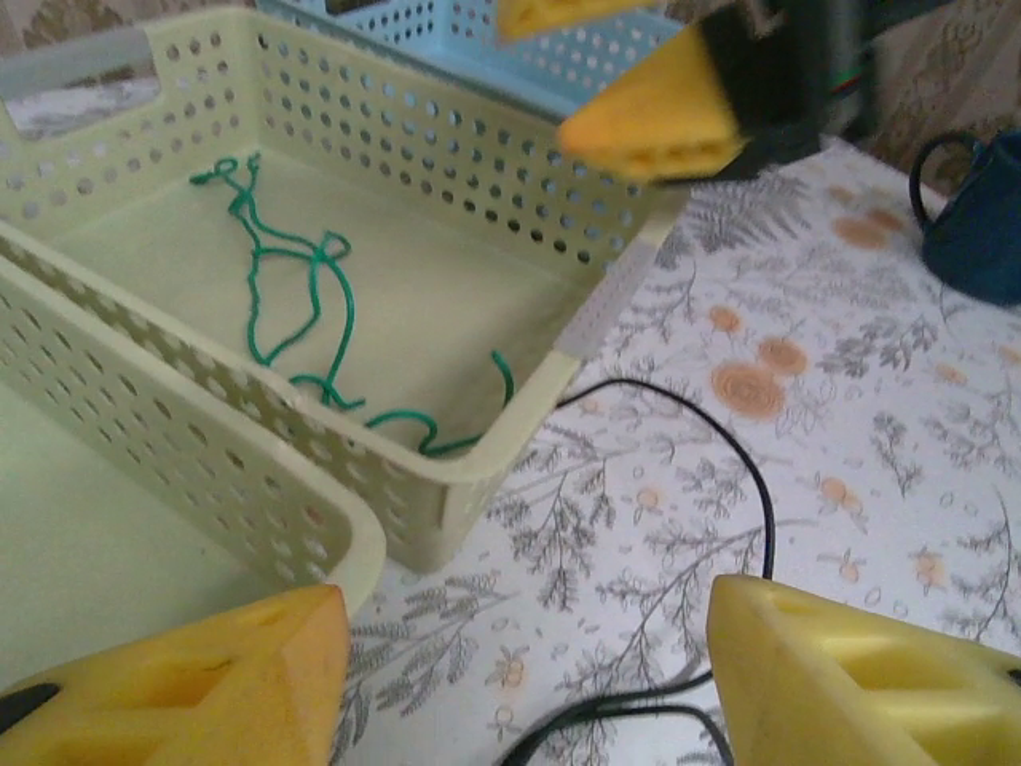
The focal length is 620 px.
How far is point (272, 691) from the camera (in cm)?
6.9
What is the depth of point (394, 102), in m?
0.34
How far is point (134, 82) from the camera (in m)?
0.44
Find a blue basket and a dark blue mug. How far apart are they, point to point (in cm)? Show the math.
Blue basket: at (551, 72), depth ≈ 52.9 cm
Dark blue mug: at (973, 240), depth ≈ 40.1 cm
Gap across the image ≈ 32.0 cm
Depth gap = 52.9 − 40.1 = 12.8 cm
Distance = √(gap across the image² + depth gap²) = √(32.0² + 12.8²) = 34.5 cm
